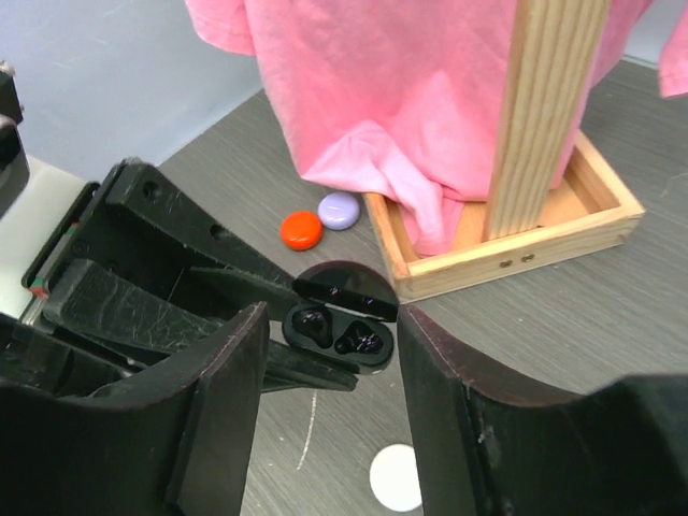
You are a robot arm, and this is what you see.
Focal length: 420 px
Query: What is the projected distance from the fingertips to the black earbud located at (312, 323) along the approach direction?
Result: Approx. 1.1 centimetres.
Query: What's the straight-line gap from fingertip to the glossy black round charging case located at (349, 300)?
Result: Around 2.5 centimetres to the glossy black round charging case located at (349, 300).
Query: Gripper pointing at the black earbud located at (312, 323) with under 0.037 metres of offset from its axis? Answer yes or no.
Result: Yes
